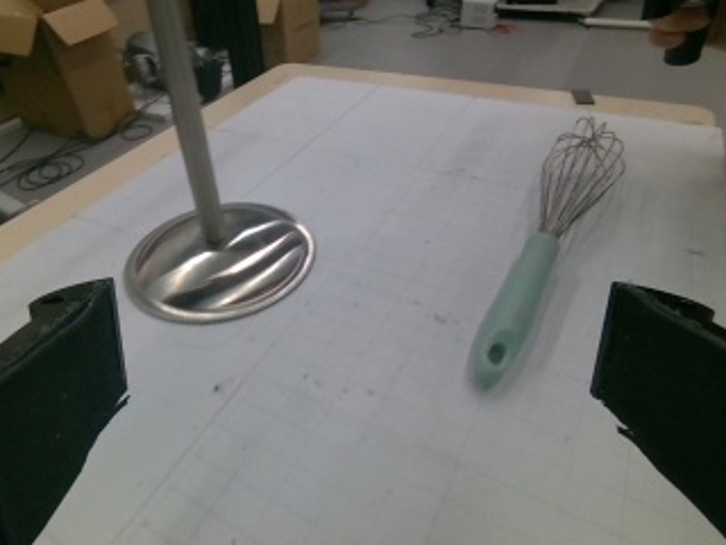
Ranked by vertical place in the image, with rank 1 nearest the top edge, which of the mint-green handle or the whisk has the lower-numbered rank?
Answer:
the whisk
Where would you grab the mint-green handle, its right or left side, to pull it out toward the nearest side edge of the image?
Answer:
right
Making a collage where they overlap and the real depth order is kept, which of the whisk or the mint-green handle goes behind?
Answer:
the whisk
